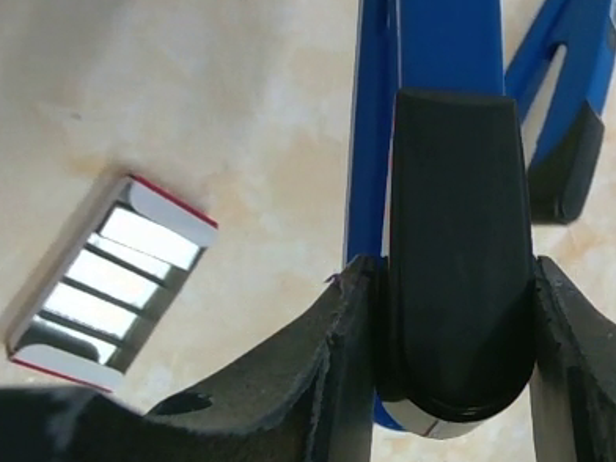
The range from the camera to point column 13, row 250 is 244mm.
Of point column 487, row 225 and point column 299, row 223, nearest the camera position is point column 487, row 225.
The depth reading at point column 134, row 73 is 248mm.
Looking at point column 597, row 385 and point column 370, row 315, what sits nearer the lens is point column 597, row 385.
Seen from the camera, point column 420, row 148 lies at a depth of 133mm.
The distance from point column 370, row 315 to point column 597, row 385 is 49mm.
